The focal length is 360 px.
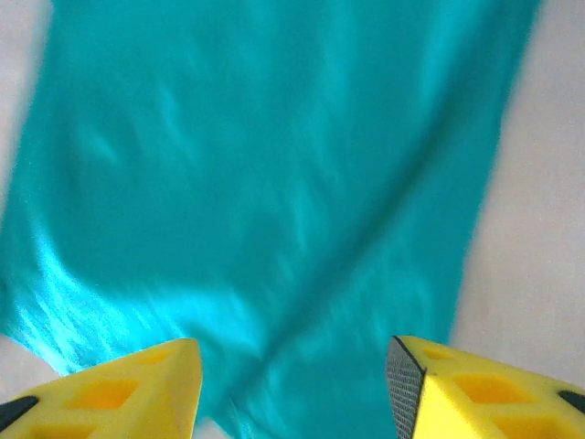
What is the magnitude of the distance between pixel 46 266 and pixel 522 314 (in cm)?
34.3

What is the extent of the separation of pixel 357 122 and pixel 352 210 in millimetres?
50

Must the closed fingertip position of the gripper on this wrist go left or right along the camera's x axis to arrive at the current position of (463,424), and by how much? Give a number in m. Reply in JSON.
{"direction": "right", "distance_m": 0.025}

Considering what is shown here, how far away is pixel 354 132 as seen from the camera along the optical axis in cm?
20.2

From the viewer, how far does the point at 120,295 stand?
0.870 ft

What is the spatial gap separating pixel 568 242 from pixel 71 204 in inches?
13.13

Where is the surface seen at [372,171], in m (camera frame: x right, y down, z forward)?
(0.047, -0.027, 0.198)

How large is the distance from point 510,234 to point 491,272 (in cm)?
2.1

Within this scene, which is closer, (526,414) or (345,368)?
(526,414)

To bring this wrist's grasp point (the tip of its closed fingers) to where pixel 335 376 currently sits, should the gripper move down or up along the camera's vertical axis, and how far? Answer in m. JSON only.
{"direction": "down", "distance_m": 0.056}

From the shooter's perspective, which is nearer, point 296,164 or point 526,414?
point 526,414

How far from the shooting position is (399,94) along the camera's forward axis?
7.55 inches

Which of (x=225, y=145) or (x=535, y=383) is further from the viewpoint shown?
(x=225, y=145)

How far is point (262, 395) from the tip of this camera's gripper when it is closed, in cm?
15.2

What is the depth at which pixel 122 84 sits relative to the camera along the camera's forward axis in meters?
0.27

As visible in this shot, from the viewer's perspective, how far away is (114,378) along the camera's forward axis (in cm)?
7.1

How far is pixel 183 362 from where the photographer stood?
7.9 cm

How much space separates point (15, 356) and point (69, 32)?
0.965 ft

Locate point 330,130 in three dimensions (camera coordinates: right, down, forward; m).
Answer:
(0.024, -0.052, 0.208)

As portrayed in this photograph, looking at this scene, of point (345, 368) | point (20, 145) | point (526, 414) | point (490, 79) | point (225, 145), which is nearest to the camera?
point (526, 414)

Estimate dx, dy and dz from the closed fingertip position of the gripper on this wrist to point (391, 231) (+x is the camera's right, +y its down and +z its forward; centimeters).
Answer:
(5.5, -2.9, 10.4)

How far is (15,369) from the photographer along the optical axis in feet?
1.08

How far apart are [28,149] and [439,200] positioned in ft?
1.13

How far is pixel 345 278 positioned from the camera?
20.5 centimetres

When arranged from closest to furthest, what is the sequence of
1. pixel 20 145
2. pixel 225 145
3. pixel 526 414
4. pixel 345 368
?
1. pixel 526 414
2. pixel 345 368
3. pixel 225 145
4. pixel 20 145

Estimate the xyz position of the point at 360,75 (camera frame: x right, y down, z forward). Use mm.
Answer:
(40, -81, 199)

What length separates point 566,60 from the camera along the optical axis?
0.17 m
